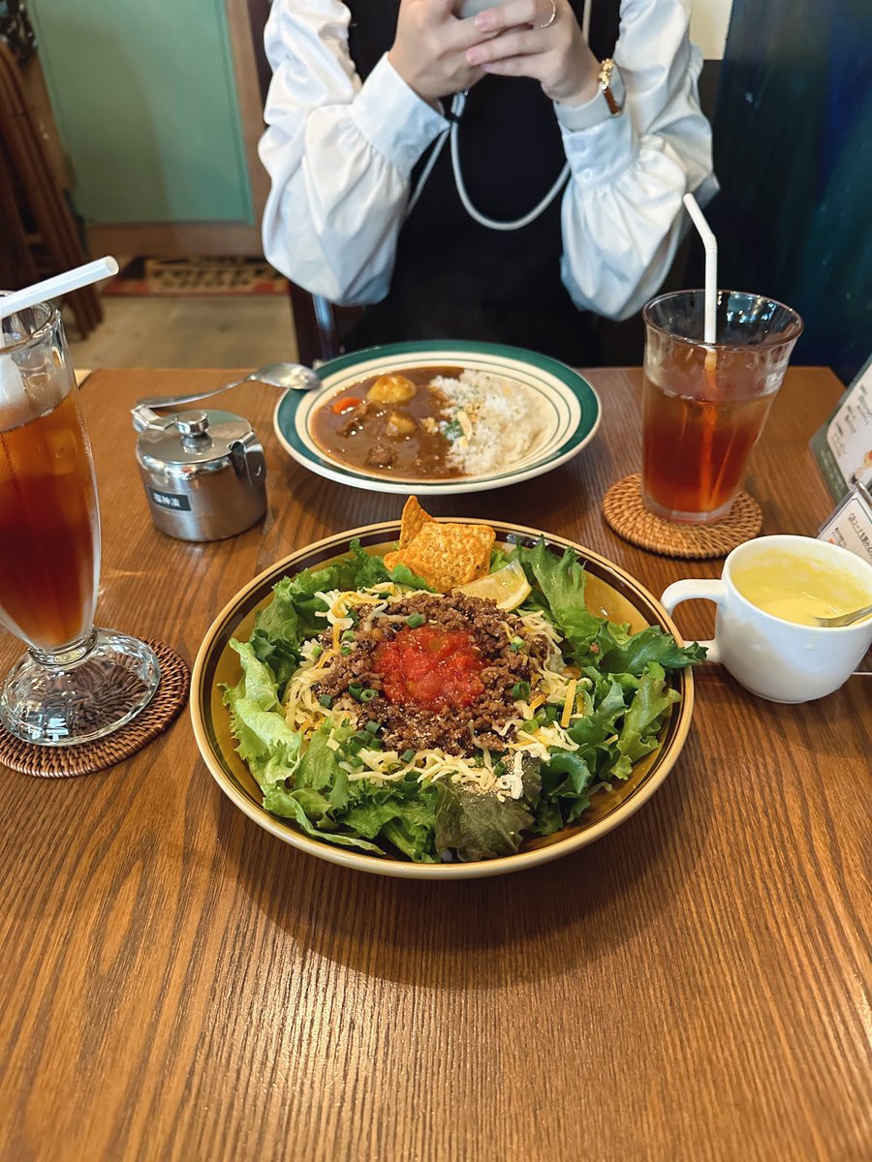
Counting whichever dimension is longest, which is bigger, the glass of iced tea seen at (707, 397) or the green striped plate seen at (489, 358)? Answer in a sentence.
Of the two objects, the glass of iced tea seen at (707, 397) and the green striped plate seen at (489, 358), the larger is the green striped plate.
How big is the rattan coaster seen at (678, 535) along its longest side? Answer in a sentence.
The real-world length of the rattan coaster seen at (678, 535) comes to approximately 10.0 centimetres.
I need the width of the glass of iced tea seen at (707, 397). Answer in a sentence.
The true width of the glass of iced tea seen at (707, 397) is 7.9 centimetres.
